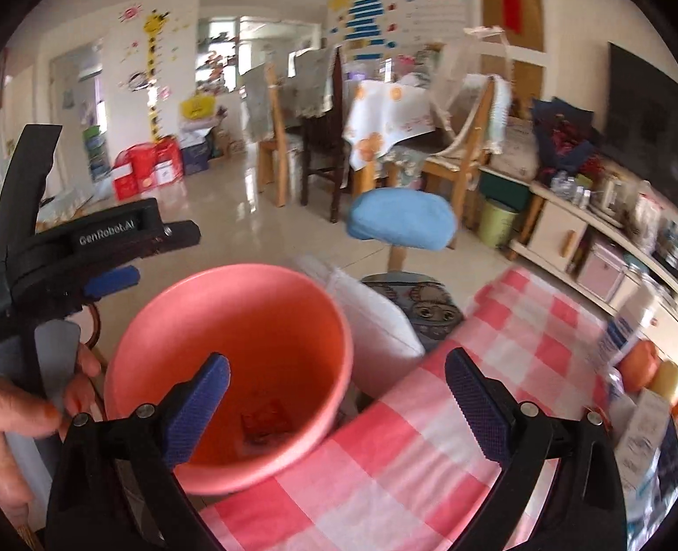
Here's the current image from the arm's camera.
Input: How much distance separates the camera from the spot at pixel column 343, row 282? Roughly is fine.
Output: About 31 cm.
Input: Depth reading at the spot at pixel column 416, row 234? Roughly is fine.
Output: Around 58 cm.
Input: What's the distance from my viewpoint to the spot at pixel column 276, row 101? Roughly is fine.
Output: It's about 122 cm away.
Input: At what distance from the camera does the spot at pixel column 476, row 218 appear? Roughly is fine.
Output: The depth is 145 cm.
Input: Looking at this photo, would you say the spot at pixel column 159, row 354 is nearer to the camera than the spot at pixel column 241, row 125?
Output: yes
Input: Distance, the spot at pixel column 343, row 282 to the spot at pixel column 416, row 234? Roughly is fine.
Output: Close to 33 cm.
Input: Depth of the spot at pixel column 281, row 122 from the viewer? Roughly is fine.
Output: About 131 cm.
